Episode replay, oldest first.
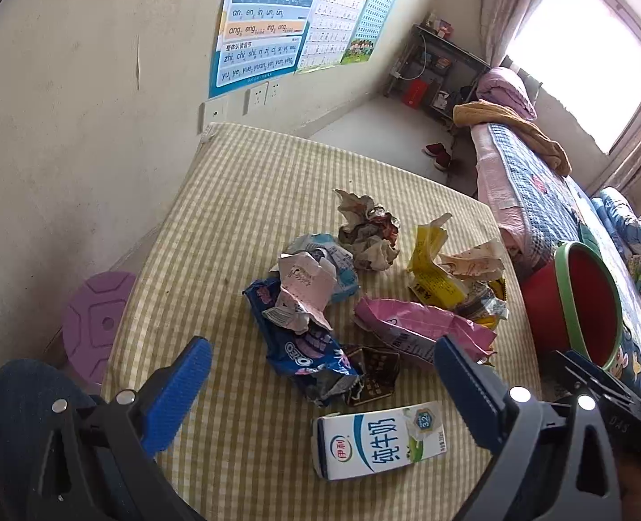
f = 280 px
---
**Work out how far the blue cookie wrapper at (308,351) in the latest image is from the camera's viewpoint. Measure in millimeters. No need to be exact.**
217 millimetres, roughly.

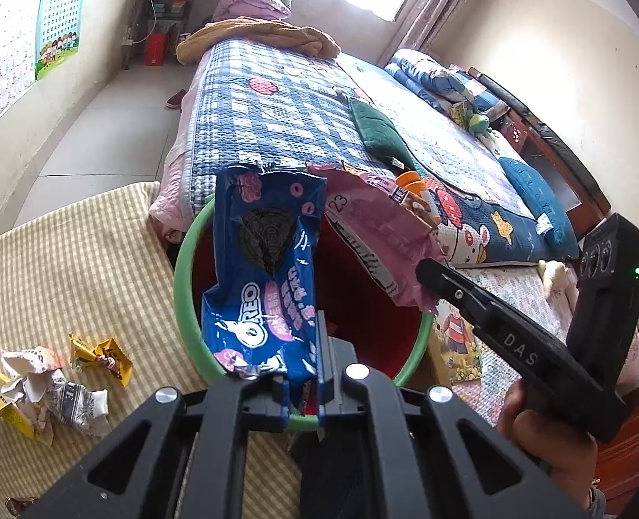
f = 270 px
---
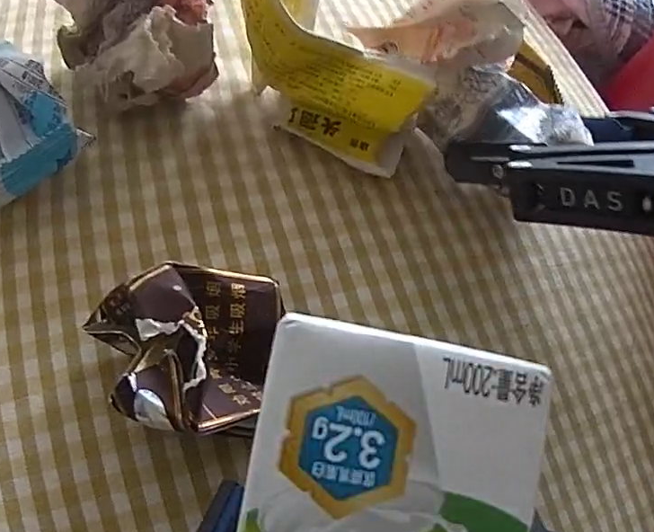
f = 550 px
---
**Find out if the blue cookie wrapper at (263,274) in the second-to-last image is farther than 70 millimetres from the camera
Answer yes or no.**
Yes.

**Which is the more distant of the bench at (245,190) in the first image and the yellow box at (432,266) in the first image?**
The bench is further.

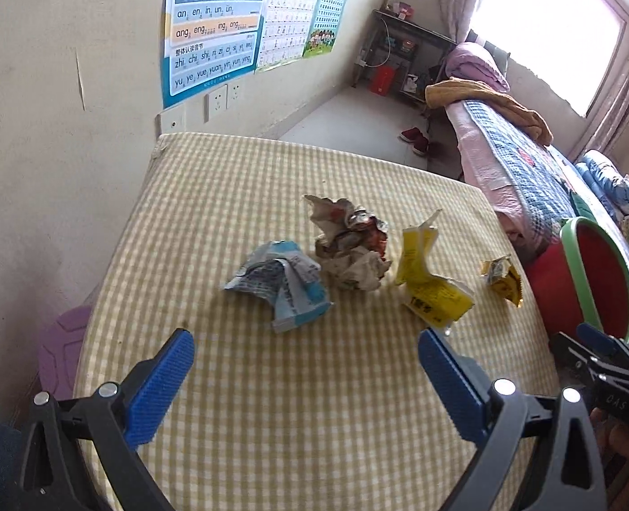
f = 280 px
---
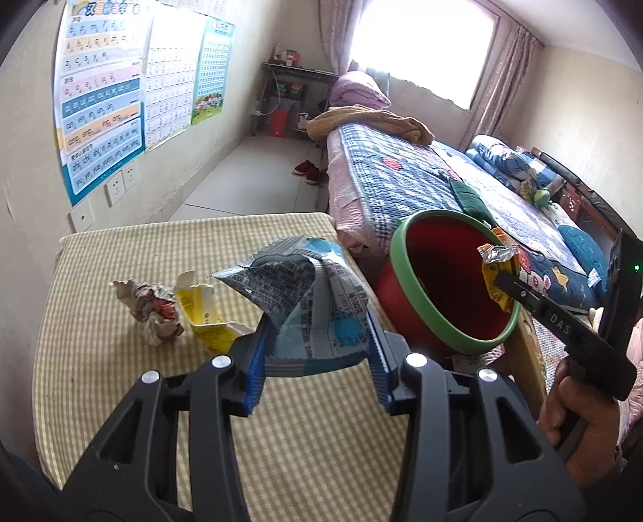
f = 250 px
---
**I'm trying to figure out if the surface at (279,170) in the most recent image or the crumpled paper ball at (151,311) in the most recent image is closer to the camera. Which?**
Closer: the crumpled paper ball at (151,311) in the most recent image

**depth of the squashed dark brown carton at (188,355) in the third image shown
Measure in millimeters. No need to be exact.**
Approximately 140 millimetres.

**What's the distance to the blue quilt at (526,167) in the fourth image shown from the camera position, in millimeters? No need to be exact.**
545 millimetres or so.

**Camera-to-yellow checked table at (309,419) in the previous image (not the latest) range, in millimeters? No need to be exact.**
Its depth is about 180 millimetres.

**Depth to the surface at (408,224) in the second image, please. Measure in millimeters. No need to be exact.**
Depth: 184 millimetres.

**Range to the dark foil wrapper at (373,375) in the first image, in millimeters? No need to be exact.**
I'd say 224 millimetres.

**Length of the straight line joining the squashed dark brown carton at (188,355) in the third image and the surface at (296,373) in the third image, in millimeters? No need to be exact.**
Estimated: 61 millimetres.

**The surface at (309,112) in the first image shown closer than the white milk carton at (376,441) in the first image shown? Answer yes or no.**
No.

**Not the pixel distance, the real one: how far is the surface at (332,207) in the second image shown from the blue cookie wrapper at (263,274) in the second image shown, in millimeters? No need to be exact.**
89 millimetres

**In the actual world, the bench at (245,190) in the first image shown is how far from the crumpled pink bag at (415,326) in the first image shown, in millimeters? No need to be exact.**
The distance is about 249 millimetres.

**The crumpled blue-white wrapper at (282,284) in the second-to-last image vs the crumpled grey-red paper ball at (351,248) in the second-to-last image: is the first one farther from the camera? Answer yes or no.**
No.

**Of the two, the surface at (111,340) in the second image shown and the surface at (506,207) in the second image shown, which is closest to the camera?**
The surface at (111,340) in the second image shown is closest.

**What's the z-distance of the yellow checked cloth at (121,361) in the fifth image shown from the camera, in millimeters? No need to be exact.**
199 millimetres or so.

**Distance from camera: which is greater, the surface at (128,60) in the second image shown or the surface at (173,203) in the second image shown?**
I think the surface at (128,60) in the second image shown.

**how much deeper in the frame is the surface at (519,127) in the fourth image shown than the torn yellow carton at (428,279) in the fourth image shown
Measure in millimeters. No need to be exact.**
Roughly 793 millimetres farther from the camera.

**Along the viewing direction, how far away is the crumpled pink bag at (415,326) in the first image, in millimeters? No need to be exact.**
Its depth is about 237 millimetres.

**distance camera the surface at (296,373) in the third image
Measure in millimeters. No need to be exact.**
88 millimetres.

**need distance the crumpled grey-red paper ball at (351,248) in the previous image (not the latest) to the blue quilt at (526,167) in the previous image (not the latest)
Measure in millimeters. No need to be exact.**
Estimated: 647 millimetres.

